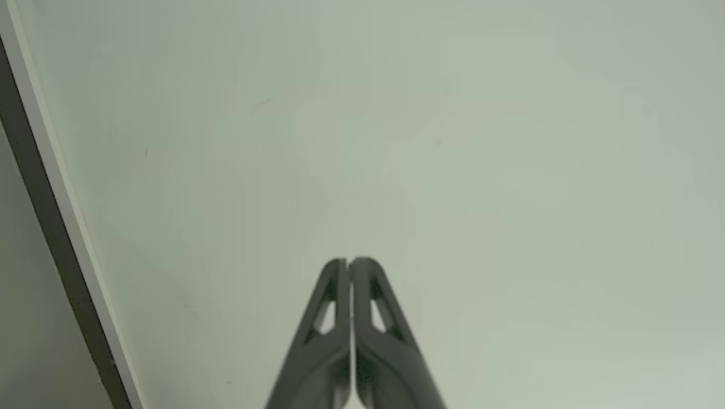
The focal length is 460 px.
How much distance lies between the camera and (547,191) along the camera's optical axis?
694 millimetres

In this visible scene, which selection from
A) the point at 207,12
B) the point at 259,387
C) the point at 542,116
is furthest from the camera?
the point at 259,387

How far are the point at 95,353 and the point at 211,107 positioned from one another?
21.94 inches

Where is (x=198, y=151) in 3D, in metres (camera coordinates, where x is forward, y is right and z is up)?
(0.663, -0.235, 0.075)

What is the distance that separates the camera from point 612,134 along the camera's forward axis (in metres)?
0.652

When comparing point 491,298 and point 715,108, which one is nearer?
point 715,108

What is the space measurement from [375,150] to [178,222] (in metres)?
0.330

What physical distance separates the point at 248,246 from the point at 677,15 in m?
0.655

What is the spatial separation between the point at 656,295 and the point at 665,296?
0.65 inches

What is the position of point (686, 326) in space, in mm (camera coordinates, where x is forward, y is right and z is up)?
(797, 557, -209)

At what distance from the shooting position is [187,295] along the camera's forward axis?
2.572 feet

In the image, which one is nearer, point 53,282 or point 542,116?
point 542,116

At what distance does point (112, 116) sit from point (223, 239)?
23.8cm

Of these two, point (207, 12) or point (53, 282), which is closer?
point (207, 12)

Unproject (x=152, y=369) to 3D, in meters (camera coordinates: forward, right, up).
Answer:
(0.871, -0.412, -0.325)

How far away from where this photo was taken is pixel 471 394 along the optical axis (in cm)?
89.5

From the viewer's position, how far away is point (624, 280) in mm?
764

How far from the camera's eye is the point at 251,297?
0.787 meters

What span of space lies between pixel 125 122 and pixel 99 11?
0.143m

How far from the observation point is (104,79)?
24.09 inches

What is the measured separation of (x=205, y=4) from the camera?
0.574 meters

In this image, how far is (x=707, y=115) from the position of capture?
0.634 m

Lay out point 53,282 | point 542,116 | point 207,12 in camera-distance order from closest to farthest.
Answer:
1. point 207,12
2. point 542,116
3. point 53,282
